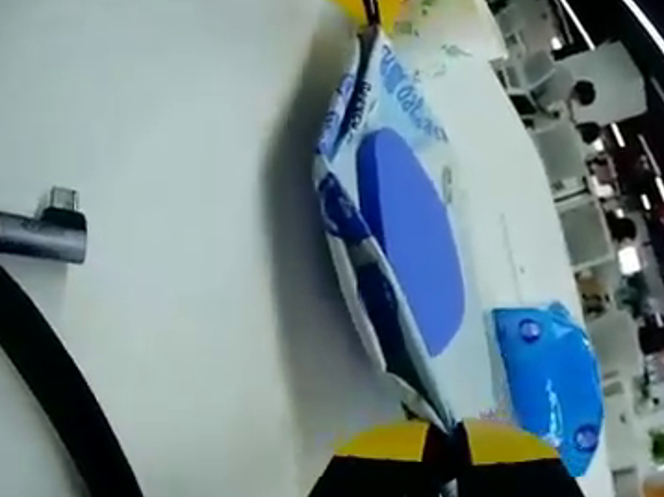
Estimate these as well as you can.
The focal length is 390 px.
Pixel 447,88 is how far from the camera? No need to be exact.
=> 0.39 m
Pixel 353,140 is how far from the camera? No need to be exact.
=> 0.16 m
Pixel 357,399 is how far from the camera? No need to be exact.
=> 0.15 m
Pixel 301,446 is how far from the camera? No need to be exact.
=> 0.12 m
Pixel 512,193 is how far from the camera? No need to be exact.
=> 0.49 m
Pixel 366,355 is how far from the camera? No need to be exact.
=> 0.16 m
